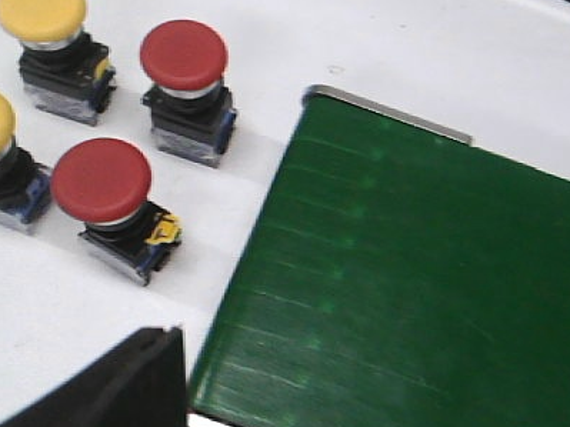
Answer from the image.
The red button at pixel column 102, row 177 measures 37 millimeters across.
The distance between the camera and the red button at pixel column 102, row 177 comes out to 279 millimeters.
